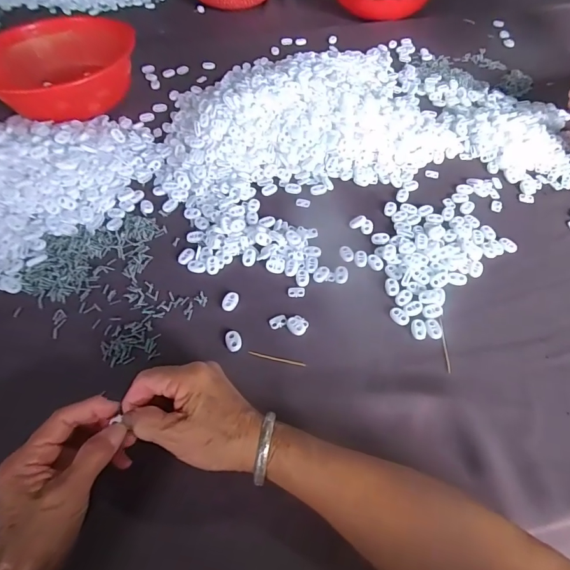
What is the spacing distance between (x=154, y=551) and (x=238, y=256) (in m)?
0.291

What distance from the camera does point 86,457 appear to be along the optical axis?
0.310m

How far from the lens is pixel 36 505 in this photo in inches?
11.34

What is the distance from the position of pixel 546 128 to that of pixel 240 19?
0.692 metres

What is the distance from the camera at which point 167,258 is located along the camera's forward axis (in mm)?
489

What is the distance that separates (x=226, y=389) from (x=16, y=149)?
1.403 ft

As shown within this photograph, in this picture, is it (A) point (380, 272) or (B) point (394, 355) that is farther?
(A) point (380, 272)

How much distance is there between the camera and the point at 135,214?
0.529m

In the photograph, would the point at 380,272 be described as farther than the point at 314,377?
Yes

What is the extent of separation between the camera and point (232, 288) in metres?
0.460

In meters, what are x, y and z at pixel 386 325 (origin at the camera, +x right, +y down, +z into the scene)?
(0.111, 0.042, 0.418)

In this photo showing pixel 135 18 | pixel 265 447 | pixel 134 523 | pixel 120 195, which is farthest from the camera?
pixel 135 18

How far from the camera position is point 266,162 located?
554 mm

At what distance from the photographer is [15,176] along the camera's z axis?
51.0 cm

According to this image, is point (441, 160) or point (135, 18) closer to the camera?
point (441, 160)

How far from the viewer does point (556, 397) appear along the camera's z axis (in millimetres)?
364

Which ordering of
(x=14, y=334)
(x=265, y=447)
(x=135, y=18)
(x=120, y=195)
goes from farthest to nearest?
(x=135, y=18)
(x=120, y=195)
(x=14, y=334)
(x=265, y=447)

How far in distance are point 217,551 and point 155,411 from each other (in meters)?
0.134

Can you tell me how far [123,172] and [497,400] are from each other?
539mm

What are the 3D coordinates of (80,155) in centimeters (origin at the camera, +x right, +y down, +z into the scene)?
(-26.9, -17.3, 53.7)

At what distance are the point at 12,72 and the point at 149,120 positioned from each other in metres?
0.228

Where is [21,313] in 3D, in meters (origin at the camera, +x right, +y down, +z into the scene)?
(-0.286, 0.030, 0.460)

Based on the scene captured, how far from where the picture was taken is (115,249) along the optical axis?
0.503m
